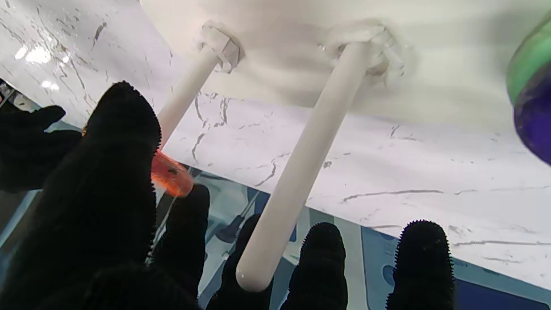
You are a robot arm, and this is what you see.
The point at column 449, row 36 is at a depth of 9.9 cm.
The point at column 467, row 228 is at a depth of 22.6 cm.
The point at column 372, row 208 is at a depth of 27.2 cm.
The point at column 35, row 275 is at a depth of 5.0 cm.
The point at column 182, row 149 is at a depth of 40.4 cm.
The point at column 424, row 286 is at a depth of 12.1 cm.
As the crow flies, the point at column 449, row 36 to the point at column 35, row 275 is 12.0 cm.
